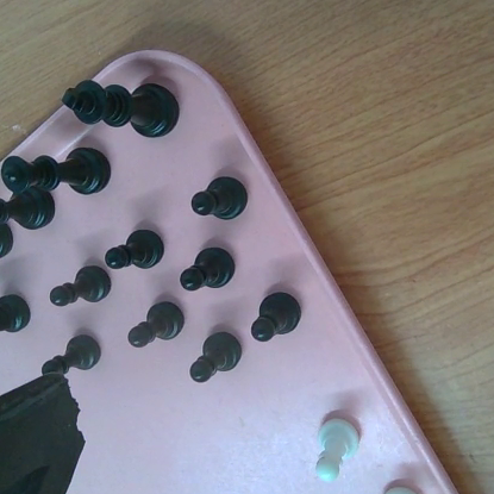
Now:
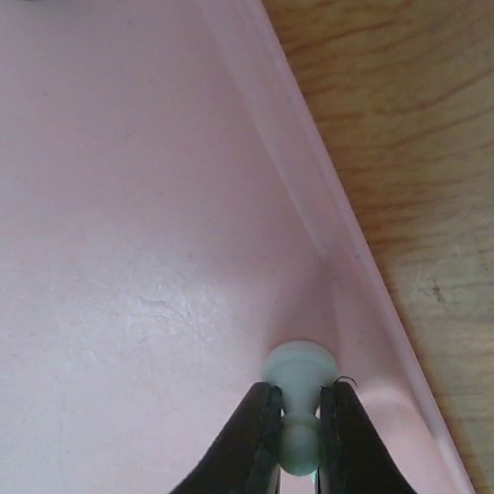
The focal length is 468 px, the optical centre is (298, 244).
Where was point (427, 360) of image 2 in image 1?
out of view
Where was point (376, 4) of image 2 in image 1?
[418, 327]
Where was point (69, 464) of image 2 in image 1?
out of view
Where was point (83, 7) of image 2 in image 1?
[299, 333]
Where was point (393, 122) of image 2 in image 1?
[433, 374]
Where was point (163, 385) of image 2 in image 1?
out of view
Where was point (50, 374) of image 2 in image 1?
[269, 493]
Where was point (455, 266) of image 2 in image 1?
[478, 443]
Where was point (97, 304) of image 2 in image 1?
[295, 456]
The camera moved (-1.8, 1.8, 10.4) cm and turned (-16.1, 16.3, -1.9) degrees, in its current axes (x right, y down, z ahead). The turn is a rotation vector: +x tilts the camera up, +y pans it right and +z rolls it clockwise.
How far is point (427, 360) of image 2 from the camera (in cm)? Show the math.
In image 1: out of view, so can't triangulate
Depth by eye ≈ 10.0 cm
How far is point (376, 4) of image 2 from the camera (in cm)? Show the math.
In image 1: (418, 327)
Lens distortion: small
Without the rotation = (418, 327) rotated by (16.1, -16.3, 1.9) degrees = (280, 195)
Parallax in y = 195 - 4 = 191 px
Pixels from centre = 195 - 244 = -49 px
Depth = (focal length · move down - pixels from centre · move ahead) / parallax = (468 · 1.8 - (-49) · 10.4) / 191 = (842.4 - (-509.6)) / 191 = 1352 / 191 = 7.1 cm
